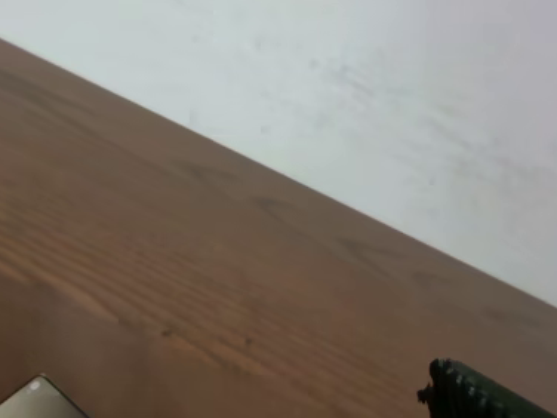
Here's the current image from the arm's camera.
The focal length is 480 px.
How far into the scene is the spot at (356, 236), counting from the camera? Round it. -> Roughly 0.59 meters from the viewpoint.
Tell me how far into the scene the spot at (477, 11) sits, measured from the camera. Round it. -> About 0.54 meters.
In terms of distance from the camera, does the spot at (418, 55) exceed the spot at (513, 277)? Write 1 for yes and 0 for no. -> 0
